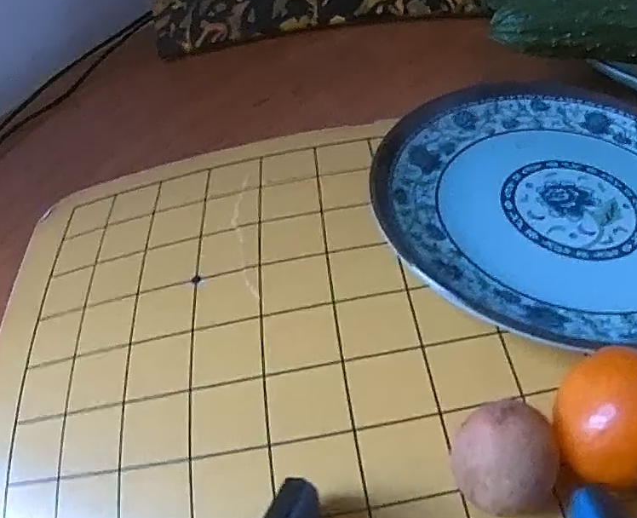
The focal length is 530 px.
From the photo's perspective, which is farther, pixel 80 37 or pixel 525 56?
pixel 80 37

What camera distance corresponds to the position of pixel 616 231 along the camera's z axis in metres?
0.164

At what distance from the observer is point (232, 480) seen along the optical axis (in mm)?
129

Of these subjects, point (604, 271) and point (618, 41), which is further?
point (618, 41)

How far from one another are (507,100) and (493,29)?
0.041m

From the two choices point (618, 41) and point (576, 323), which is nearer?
point (576, 323)

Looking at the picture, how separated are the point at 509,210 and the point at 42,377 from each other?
179 mm

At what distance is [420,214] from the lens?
0.178 m

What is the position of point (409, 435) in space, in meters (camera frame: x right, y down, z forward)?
(0.023, 0.046, 0.130)

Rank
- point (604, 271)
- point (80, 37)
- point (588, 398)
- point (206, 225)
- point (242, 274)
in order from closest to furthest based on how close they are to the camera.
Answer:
1. point (588, 398)
2. point (604, 271)
3. point (242, 274)
4. point (206, 225)
5. point (80, 37)

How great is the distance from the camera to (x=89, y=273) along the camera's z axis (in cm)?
19.9

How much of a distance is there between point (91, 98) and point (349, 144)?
22.6cm

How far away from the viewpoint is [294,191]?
0.684ft

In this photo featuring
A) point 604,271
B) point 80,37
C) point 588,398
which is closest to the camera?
point 588,398

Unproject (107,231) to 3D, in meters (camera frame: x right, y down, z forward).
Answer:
(-0.092, -0.015, 0.215)

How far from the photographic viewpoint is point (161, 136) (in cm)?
27.3

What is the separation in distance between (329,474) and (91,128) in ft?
0.897

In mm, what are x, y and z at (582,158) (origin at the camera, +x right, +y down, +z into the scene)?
(107, -46, 196)

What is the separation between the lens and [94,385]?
160 millimetres

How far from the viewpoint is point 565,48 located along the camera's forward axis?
21.7 cm

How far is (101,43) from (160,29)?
0.302 ft

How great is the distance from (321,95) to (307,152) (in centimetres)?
6.3

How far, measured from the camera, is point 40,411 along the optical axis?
0.157m
